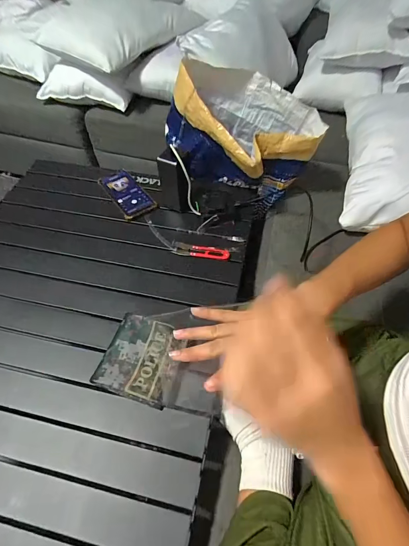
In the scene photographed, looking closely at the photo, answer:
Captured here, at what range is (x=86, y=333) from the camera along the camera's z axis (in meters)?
0.535

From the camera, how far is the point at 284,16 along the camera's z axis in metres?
1.034

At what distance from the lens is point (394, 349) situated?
0.443m

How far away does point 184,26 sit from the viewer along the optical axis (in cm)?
105.7

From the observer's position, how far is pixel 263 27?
3.262 feet

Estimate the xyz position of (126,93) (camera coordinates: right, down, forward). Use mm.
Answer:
(-254, -586, 1013)

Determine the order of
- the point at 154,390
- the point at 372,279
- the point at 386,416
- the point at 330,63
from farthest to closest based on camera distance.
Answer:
the point at 330,63
the point at 154,390
the point at 372,279
the point at 386,416

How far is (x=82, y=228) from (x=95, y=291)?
168mm

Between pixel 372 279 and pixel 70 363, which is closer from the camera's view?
pixel 372 279

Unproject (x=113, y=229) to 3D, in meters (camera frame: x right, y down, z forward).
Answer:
(-0.198, -0.095, 0.672)

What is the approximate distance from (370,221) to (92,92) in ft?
3.113

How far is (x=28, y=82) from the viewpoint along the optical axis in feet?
3.799

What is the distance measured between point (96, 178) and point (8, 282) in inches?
13.03

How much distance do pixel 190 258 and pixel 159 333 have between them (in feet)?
0.600

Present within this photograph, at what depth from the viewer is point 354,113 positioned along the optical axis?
0.831m

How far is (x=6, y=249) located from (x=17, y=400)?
333 millimetres

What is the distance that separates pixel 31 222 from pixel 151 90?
634mm

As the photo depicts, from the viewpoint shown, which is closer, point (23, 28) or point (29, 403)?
point (29, 403)

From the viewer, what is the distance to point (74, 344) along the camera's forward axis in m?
0.524

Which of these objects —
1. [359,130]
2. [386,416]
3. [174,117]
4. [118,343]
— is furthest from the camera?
[359,130]

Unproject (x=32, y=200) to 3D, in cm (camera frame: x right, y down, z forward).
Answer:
(-41.7, -17.6, 74.8)

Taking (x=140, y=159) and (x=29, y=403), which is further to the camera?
(x=140, y=159)

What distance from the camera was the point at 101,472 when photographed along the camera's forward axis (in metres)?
0.417
